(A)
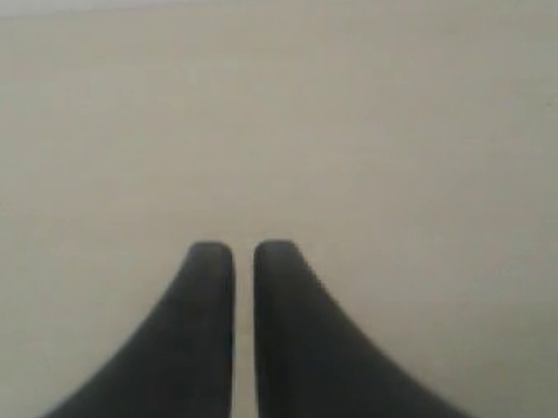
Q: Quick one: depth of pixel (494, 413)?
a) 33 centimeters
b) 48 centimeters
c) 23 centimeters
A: a
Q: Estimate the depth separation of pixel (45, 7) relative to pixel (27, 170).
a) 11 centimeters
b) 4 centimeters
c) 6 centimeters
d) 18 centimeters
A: d
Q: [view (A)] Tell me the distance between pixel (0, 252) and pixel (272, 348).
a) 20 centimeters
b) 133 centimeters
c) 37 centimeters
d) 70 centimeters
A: c
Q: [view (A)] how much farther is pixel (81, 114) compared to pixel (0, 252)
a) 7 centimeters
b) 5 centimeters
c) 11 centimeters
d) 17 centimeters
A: c
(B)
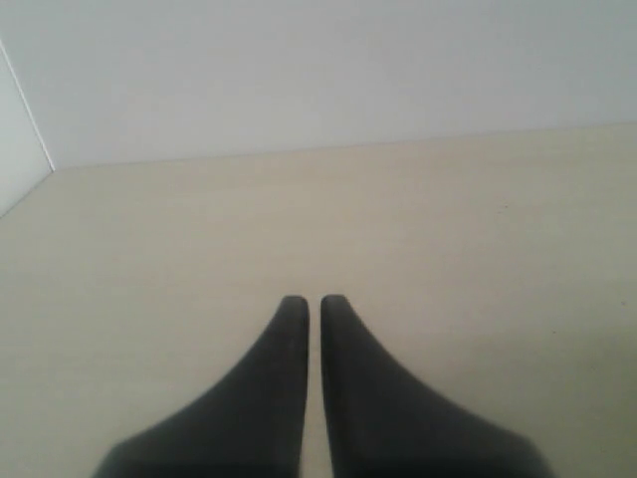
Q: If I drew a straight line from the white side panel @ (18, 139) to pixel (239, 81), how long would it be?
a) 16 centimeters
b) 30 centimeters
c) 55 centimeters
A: b
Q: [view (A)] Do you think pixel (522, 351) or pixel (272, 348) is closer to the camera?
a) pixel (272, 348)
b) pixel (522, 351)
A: a
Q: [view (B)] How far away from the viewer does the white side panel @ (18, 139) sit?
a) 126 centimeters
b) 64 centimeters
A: b
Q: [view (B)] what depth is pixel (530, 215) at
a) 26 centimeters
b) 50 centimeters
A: b
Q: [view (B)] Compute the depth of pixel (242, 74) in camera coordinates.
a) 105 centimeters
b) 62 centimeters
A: b
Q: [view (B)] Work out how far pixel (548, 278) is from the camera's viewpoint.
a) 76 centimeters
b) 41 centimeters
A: b
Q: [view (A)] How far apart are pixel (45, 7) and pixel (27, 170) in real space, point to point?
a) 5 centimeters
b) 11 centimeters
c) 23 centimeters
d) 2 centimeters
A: c
